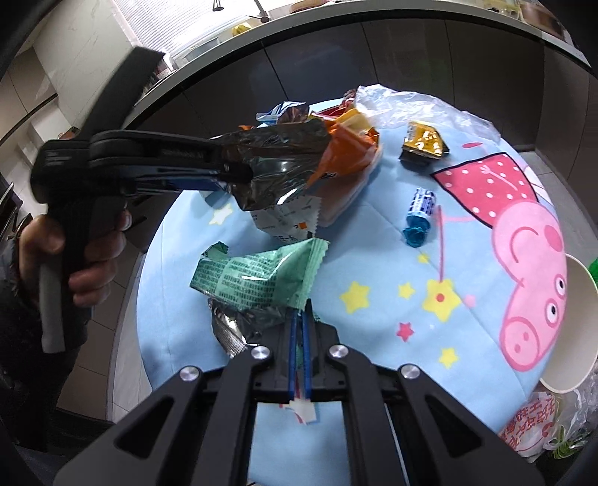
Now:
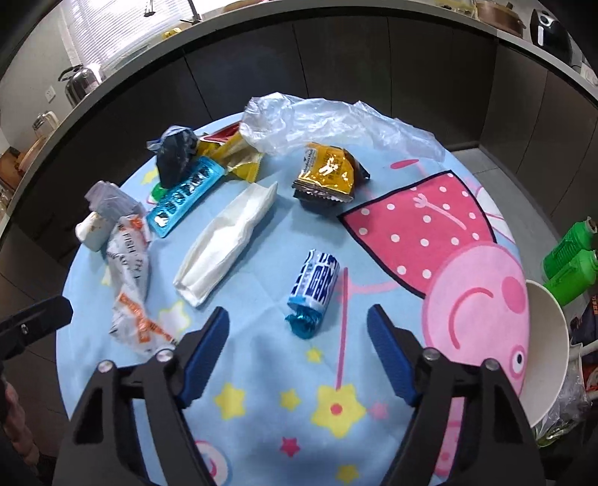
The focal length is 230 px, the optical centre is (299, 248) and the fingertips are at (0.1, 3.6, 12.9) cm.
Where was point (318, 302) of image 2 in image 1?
[428, 216]
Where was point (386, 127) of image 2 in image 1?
[460, 115]
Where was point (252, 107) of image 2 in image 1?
[361, 93]
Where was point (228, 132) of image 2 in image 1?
[331, 112]
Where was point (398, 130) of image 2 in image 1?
[468, 118]
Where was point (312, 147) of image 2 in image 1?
[413, 124]
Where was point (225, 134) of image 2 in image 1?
[329, 113]
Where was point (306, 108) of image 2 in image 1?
[403, 98]
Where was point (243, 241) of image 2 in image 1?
[364, 183]
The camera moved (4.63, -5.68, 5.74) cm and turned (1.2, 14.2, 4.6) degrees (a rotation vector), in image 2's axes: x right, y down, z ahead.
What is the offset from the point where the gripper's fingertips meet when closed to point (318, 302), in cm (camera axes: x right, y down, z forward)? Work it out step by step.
In image 1: (428, 216)
Lens distortion: too large to triangulate
Estimated depth ≈ 12.3 cm
Right of the camera = (x - centre x) * depth / focal length = (318 - 299) * 12.3 / 230 = 1.0 cm
Down from the camera = (y - centre y) * depth / focal length = (302 - 248) * 12.3 / 230 = 2.9 cm
From the fingertips = (right, down, depth) - fingertips = (1.0, 2.9, 12.3) - (0.1, 3.6, 12.9) = (0.9, -0.7, -0.6) cm
Is that point where the fingertips would close? yes
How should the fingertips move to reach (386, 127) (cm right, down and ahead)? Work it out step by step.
In image 1: (460, 115)
Lens distortion: too large to triangulate
Estimated depth ≈ 15.0 cm
Right of the camera ≈ 6.7 cm
Down from the camera ≈ -9.3 cm
From the fingertips = (right, down, depth) - fingertips = (6.7, -9.3, 15.0) - (0.1, 3.6, 12.9) = (6.6, -12.9, 2.1) cm
Is that point where the fingertips would close? no
